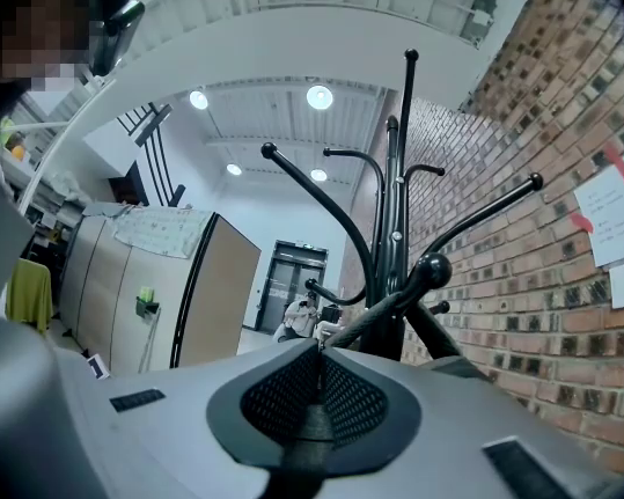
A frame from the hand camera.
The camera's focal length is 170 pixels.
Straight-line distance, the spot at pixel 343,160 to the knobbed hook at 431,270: 5.67 m.
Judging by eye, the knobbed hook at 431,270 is 0.09 m from the camera.
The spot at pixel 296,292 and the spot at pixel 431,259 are 5.42 m apart.
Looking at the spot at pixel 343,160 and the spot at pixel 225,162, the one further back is the spot at pixel 225,162.
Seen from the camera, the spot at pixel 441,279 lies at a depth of 0.09 m.
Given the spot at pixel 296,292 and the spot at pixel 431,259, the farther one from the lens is the spot at pixel 296,292.
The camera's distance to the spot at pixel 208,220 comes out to 1.21 m.
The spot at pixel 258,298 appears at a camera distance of 5.20 m.
